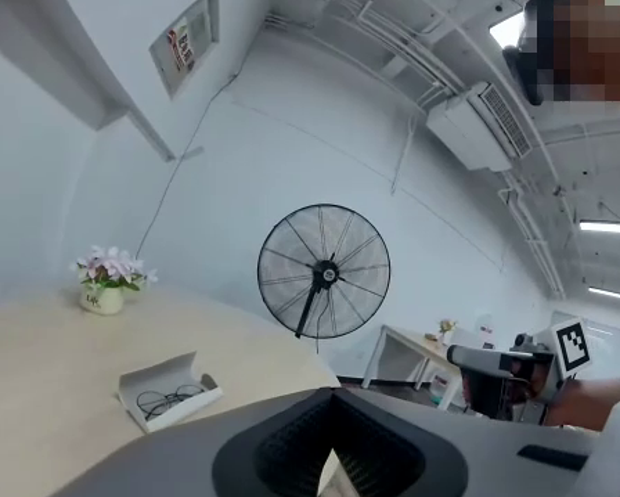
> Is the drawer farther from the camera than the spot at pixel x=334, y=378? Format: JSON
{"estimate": null}
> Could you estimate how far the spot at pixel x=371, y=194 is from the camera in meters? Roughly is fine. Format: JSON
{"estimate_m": 2.0}
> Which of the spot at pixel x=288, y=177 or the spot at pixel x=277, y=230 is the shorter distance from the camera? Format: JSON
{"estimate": "spot at pixel x=277, y=230"}
